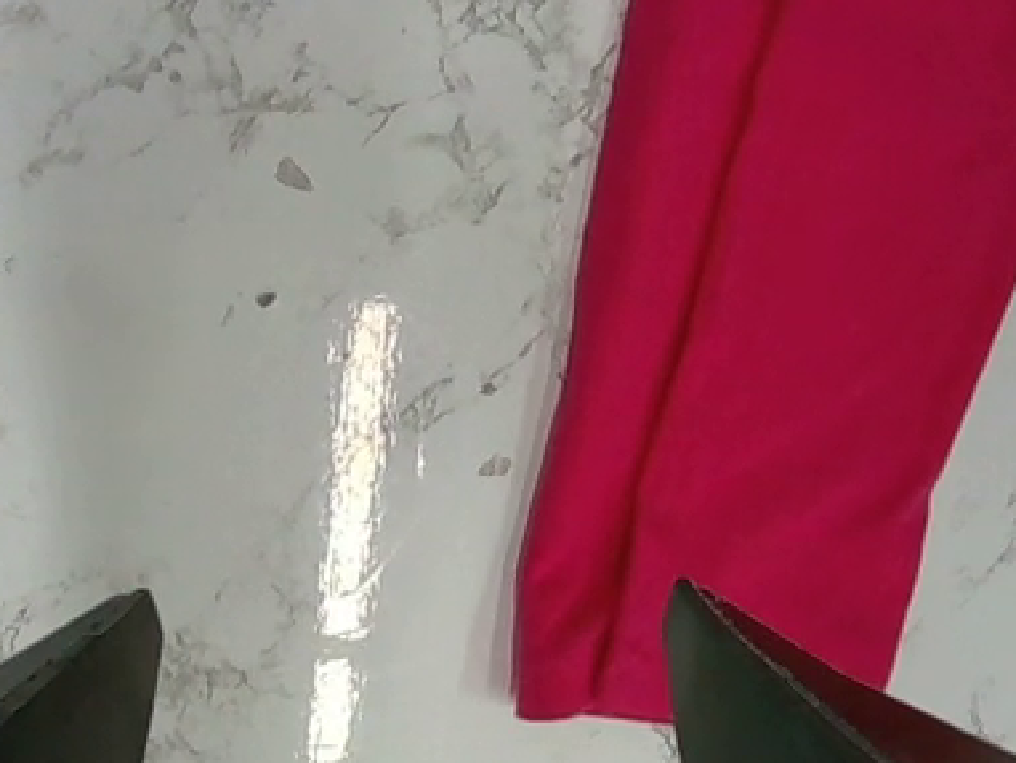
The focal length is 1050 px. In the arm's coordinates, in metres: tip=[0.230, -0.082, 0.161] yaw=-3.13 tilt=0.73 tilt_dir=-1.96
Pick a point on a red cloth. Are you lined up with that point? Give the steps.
Red cloth: pixel (860, 11)
Going straight down, the gripper lands at: (230, 435)
Gap right in the image ≈ 0.192 m
Gap up in the image ≈ 0.121 m
Image right, in the arm's axes = (cos(yaw), sin(yaw)) = (cos(-3.13), sin(-3.13)) = (-1.000, -0.012)
Image up, in the arm's axes = (-sin(yaw), cos(yaw)) = (0.012, -1.000)
Move = gap right · image right + gap up · image up = 0.192 · (-1.000, -0.012) + 0.121 · (0.012, -1.000) = (-0.191, -0.123) m
New position = tip + move = (0.230, -0.082) + (-0.191, -0.123) = (0.039, -0.205) m
Distance to move = √((-0.191)² + (-0.123)²) = 0.227 m
Lined up (within 0.02 m)? 0.227 ≥ 0.02, so no
